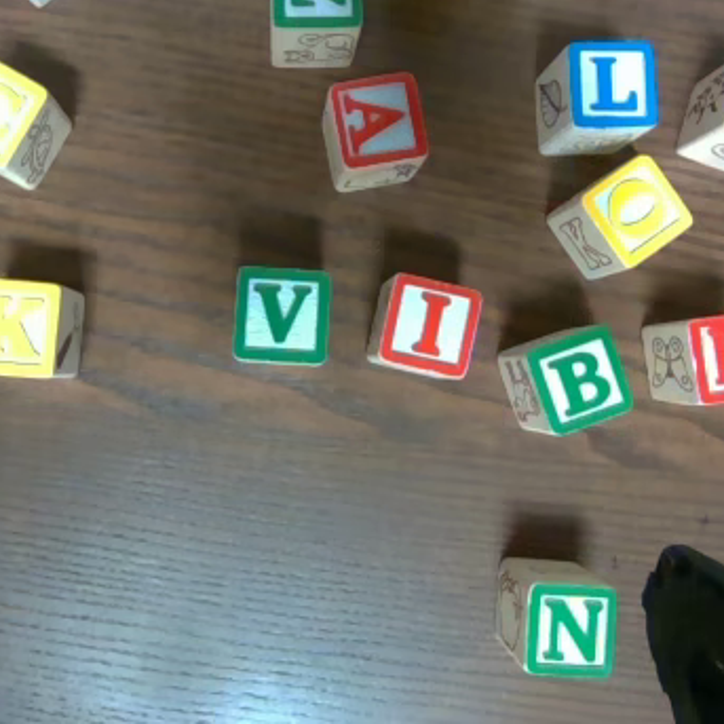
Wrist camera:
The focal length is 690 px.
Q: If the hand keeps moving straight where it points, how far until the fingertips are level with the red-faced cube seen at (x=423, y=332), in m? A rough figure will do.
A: about 0.13 metres
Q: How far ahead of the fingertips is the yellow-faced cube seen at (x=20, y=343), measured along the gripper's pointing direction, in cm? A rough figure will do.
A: about 12 centimetres
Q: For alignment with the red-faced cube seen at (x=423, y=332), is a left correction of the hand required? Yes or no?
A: no
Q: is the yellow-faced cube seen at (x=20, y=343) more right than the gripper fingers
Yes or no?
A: no
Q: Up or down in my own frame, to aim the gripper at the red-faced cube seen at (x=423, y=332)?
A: down
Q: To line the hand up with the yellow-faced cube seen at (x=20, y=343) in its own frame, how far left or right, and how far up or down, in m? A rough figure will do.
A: 0.09 metres to the left, then 0.02 metres down
